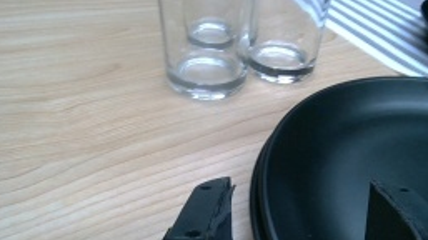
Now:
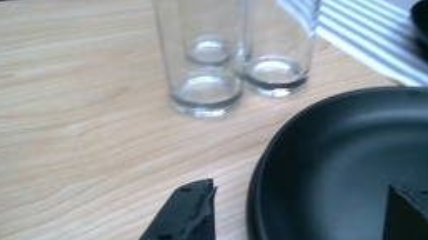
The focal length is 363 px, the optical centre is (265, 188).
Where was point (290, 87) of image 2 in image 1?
[295, 74]
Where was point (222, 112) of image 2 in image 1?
[222, 96]
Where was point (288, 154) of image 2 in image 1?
[297, 139]
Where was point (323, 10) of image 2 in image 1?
[332, 4]
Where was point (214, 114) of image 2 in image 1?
[213, 97]
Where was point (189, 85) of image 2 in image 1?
[188, 65]
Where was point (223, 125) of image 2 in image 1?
[224, 109]
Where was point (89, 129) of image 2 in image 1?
[76, 104]
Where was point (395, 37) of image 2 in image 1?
[403, 33]
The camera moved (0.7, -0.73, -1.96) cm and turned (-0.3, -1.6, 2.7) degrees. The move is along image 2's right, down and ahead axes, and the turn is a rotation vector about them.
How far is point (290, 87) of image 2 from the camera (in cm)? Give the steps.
Match in image 1: (295, 74)
Lens distortion: small
Corrected for the turn = (295, 74) rotated by (0.3, 1.6, -2.7) degrees = (300, 70)
Shift in y = 70 - 87 = -17 px
Pixels from centre = 70 - 188 = -118 px
Depth = (focal length * move down - pixels from centre * move ahead) / shift = (363 * (-0.73) - (-118) * (-1.96)) / (-17) = (-264.99 - 231.28) / (-17) = -496.27 / (-17) = 29.2 cm
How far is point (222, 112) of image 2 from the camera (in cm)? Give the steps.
Match in image 1: (222, 96)
Lens distortion: small
Corrected for the turn = (222, 96) rotated by (0.3, 1.6, -2.7) degrees = (228, 96)
Shift in y = 96 - 112 = -16 px
Pixels from centre = 96 - 188 = -92 px
Depth = (focal length * move down - pixels from centre * move ahead) / shift = (363 * (-0.73) - (-92) * (-1.96)) / (-16) = (-264.99 - 180.32) / (-16) = -445.31 / (-16) = 27.8 cm
